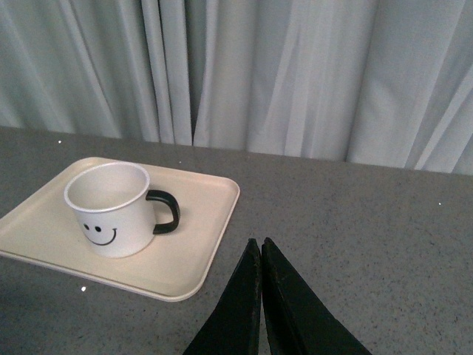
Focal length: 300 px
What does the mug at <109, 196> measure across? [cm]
The true width of the mug at <109, 196> is 8.8 cm.
